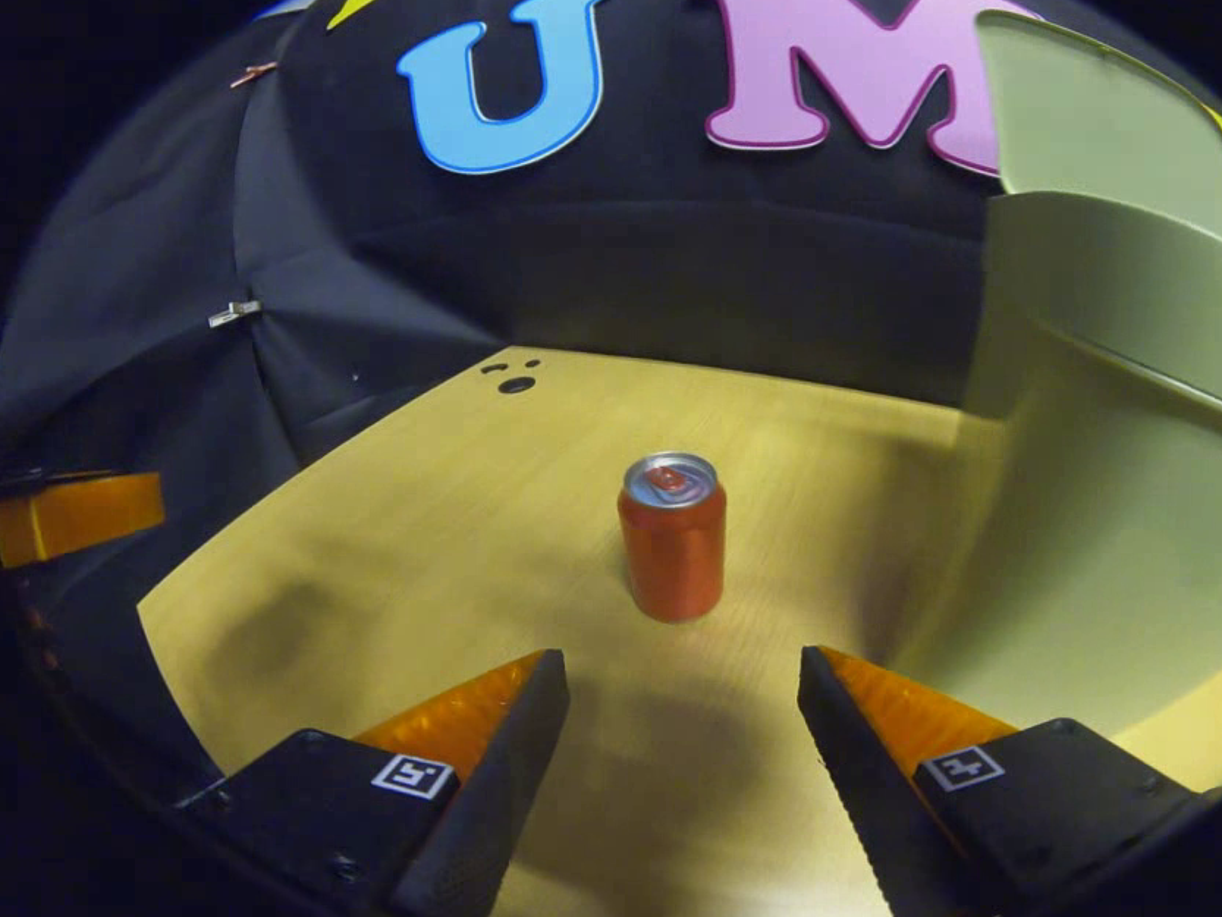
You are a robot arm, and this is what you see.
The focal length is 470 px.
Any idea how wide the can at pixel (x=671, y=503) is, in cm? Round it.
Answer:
Approx. 6 centimetres
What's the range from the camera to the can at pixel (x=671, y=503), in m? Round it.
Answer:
Approx. 0.25 metres
